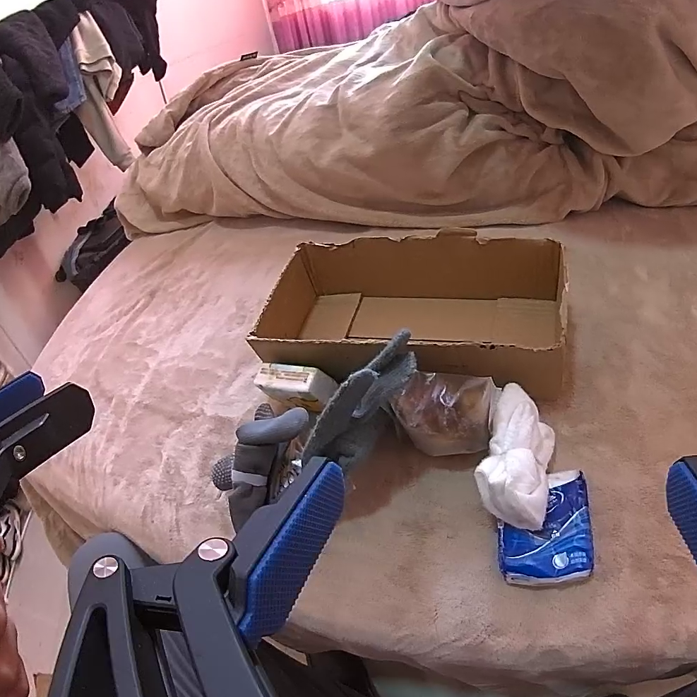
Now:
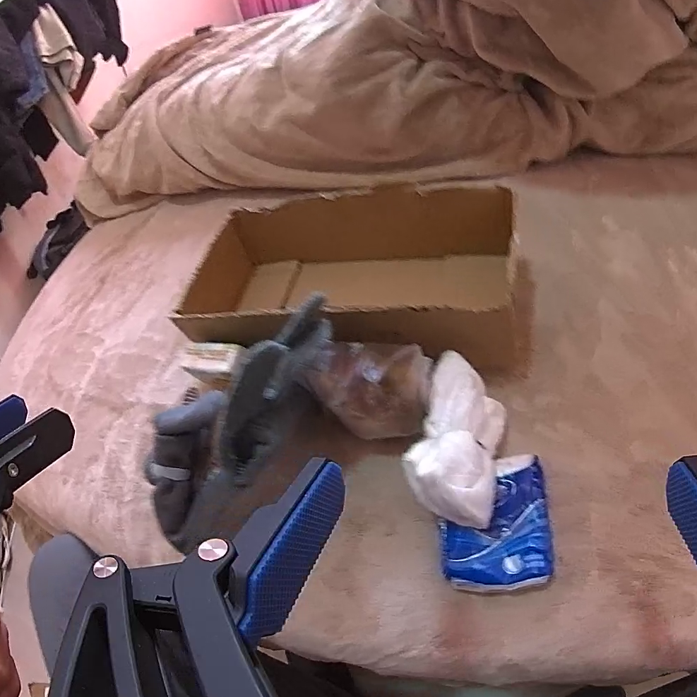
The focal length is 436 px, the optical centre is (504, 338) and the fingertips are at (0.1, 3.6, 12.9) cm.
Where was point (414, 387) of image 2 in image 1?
[483, 412]
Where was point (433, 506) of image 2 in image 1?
[497, 511]
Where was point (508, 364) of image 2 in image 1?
[555, 395]
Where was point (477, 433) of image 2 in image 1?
[534, 451]
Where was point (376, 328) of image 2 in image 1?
[447, 361]
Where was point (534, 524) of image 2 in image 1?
[578, 527]
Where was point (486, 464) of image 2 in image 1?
[542, 477]
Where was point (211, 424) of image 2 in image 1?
[295, 438]
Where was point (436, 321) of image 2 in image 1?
[500, 357]
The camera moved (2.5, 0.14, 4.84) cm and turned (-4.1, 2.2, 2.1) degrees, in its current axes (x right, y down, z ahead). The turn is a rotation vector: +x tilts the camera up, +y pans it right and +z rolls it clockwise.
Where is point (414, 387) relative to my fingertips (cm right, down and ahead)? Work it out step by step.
In image 1: (483, 412)
Lens distortion: small
With the camera's turn undone = (483, 412) rotated by (4.1, -2.2, -2.1) degrees = (469, 381)
Shift in x = 469 - 414 = 55 px
Pixels from centre = 469 - 504 = -35 px
Depth = (focal length * move right - pixels from centre * move ahead) / shift = (436 * 2.5 - (-35) * 4.84) / 55 = (1090 - (-169.4)) / 55 = 1259.4 / 55 = 22.9 cm
Right of the camera = (x - centre x) * depth / focal length = (414 - 504) * 22.9 / 436 = -4.7 cm
Down from the camera = (y - centre y) * depth / focal length = (387 - 338) * 22.9 / 436 = 2.6 cm
Offset = (right, down, depth) - fingertips = (-4.7, 2.6, 22.9) - (0.1, 3.6, 12.9) = (-4.8, -1.0, 10.0) cm
Between the fingers? no
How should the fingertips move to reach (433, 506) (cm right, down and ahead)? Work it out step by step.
In image 1: (497, 511)
Lens distortion: too large to triangulate
Estimated depth ≈ 20.5 cm
Right of the camera ≈ -3.6 cm
Down from the camera ≈ 8.4 cm
Offset = (right, down, depth) - fingertips = (-3.6, 8.4, 20.5) - (0.1, 3.6, 12.9) = (-3.7, 4.8, 7.6) cm
Between the fingers? no
